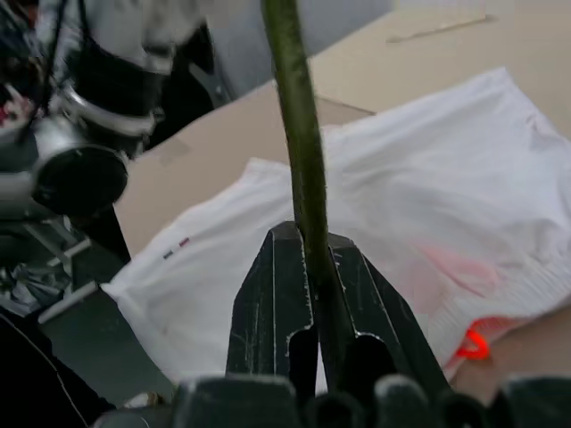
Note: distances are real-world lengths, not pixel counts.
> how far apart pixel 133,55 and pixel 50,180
0.109 metres
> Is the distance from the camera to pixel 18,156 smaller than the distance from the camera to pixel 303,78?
nope
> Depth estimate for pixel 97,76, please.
0.244 metres
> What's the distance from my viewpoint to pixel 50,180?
0.255 metres
